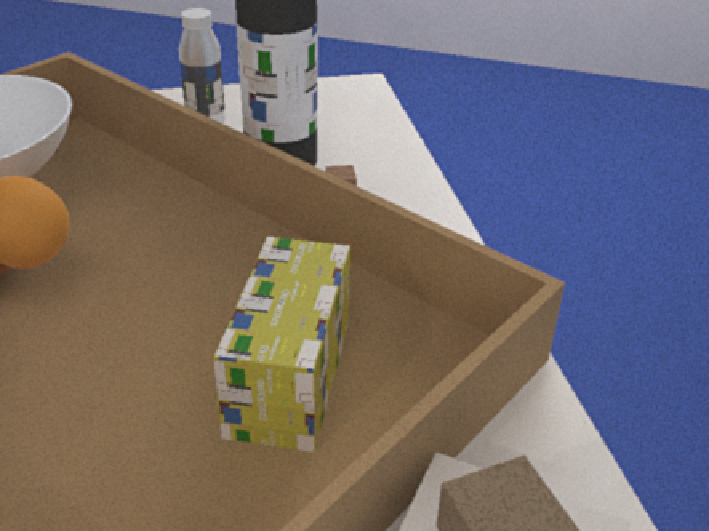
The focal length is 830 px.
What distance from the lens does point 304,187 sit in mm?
710

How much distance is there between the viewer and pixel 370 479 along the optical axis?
1.494 feet

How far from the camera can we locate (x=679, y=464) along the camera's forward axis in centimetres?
175.5

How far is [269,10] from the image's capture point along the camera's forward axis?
728 mm

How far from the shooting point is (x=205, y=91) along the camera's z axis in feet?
2.900

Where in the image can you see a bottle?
(200, 64)

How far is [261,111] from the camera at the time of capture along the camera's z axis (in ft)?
2.593

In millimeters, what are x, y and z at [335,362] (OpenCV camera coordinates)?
(-14, 69, 597)

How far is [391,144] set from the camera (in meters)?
0.891

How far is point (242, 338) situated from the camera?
52.3 centimetres

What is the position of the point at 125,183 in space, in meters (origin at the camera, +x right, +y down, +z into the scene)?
(-0.225, -0.081, 0.811)

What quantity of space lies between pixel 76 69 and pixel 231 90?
188mm
